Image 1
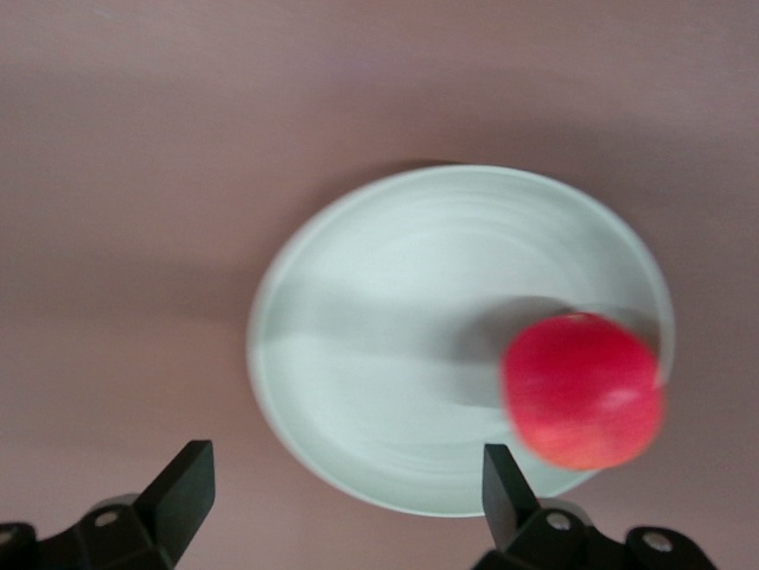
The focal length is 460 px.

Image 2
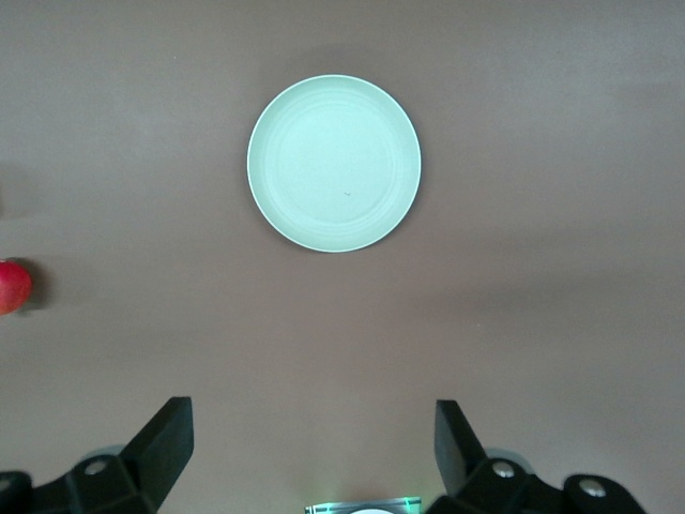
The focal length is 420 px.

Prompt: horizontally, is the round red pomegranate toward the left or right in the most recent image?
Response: left

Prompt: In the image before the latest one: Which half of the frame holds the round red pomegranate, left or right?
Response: right

